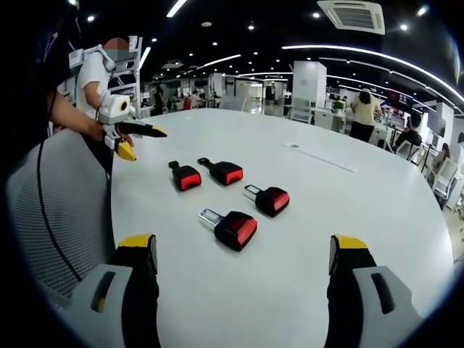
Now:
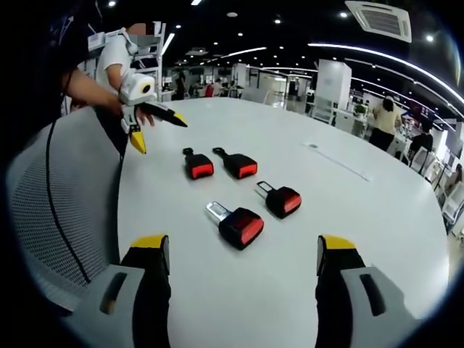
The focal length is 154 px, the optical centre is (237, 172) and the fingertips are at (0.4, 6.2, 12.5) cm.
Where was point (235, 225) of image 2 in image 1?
[230, 227]
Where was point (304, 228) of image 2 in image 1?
[297, 224]
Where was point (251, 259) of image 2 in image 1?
[248, 259]
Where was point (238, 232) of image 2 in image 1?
[234, 234]
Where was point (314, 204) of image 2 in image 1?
[303, 200]
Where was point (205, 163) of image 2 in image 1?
[192, 174]
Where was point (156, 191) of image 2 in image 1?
[147, 206]
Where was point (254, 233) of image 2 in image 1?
[249, 234]
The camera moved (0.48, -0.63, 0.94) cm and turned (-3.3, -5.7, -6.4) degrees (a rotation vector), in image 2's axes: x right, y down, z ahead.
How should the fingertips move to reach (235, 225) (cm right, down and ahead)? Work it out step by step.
Same point in image 1: (230, 227)
Lens distortion: small
With the camera's turn undone = (230, 227) rotated by (3.3, 5.7, 6.4) degrees = (240, 217)
Shift in y = 217 − 225 = -8 px, too small to triangulate
Estimated depth ≈ 19.3 cm
Right of the camera ≈ -0.2 cm
Down from the camera ≈ 6.9 cm
From the fingertips = (right, down, depth) − fingertips = (-0.2, 6.9, 19.3) − (0.4, 6.2, 12.5) = (-0.6, 0.7, 6.8) cm
Would the fingertips close on that exact spot? no
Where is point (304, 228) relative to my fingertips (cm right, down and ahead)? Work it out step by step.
Same point in image 1: (297, 224)
Lens distortion: too large to triangulate
Estimated depth ≈ 22.6 cm
Right of the camera ≈ 11.1 cm
Down from the camera ≈ 9.3 cm
From the fingertips = (right, down, depth) − fingertips = (11.1, 9.3, 22.6) − (0.4, 6.2, 12.5) = (10.7, 3.1, 10.1) cm
Would the fingertips close on that exact spot? no
